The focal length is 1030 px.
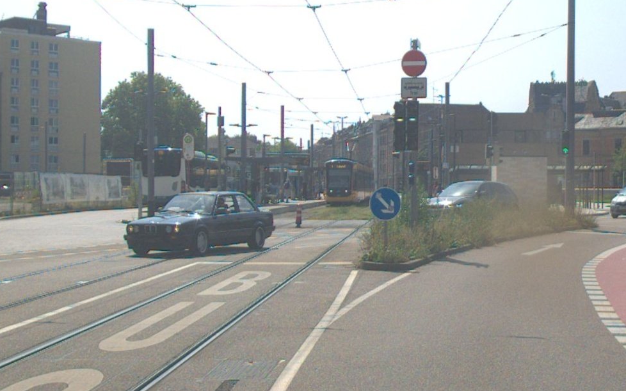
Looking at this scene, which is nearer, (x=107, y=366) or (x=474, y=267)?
(x=107, y=366)

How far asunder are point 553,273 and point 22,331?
10.2m

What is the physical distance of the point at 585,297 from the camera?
1436 cm

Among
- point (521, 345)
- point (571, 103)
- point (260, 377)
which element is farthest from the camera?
point (571, 103)

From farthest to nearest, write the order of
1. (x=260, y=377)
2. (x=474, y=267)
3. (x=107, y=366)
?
(x=474, y=267) → (x=107, y=366) → (x=260, y=377)

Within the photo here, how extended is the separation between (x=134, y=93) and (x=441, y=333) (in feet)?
107

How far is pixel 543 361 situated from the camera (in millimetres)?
8888

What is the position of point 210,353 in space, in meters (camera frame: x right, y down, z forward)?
(-0.89, 1.33, 9.27)

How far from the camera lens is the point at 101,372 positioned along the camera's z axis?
828 centimetres

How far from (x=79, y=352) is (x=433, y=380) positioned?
10.7 feet

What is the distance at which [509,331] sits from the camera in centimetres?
1085

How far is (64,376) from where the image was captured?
8196 millimetres

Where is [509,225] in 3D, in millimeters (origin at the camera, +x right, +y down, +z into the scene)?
(5478, 811, 28519)

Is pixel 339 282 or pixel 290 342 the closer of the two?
pixel 290 342

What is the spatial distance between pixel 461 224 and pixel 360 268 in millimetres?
8135

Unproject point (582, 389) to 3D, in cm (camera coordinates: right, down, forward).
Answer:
(201, 139, 760)

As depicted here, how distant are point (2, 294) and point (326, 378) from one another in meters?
7.69

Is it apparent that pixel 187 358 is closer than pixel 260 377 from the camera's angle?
No

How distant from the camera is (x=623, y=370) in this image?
8.50m

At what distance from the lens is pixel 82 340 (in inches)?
397

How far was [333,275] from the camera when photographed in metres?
17.2

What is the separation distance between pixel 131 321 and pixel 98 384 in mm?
3769

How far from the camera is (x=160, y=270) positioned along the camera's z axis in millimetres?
18324
